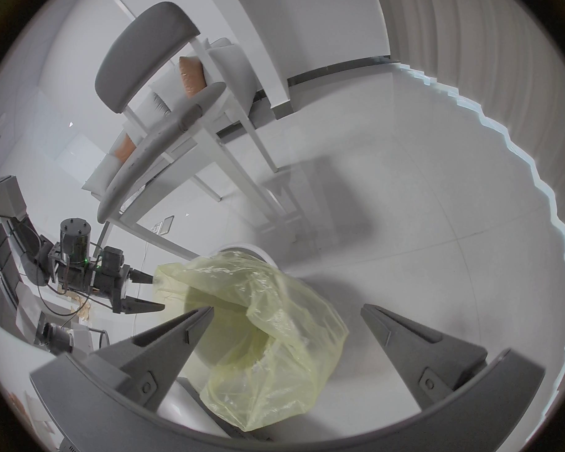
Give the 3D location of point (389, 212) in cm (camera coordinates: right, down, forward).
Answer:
(32.5, -4.3, 43.3)

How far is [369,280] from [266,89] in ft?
3.824

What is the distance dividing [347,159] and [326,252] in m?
0.394

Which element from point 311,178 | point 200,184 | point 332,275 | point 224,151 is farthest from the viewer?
point 200,184

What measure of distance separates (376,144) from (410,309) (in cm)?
62.0

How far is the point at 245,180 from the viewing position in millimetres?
295

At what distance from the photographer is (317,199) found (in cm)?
56.3

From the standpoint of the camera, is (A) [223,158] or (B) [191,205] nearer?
(A) [223,158]

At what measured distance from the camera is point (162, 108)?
46.26 inches

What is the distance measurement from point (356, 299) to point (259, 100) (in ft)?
6.288

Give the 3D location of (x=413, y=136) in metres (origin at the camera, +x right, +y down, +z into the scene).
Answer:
(0.562, -0.391, 0.516)

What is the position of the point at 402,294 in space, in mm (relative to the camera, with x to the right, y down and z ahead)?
(301, 171, 324)

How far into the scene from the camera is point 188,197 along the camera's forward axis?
98.8 centimetres

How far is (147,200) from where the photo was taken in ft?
0.920

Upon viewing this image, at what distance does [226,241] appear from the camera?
652 millimetres

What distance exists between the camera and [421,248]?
34.9 cm

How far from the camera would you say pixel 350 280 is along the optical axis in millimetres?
397

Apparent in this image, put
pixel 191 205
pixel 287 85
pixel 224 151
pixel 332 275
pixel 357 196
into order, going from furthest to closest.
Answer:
pixel 287 85, pixel 191 205, pixel 357 196, pixel 332 275, pixel 224 151

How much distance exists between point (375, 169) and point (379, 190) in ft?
0.329

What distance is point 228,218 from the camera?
2.342 ft

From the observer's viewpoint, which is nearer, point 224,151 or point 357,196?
point 224,151

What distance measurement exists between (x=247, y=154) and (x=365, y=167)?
2.220 feet

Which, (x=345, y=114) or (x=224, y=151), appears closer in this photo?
(x=224, y=151)
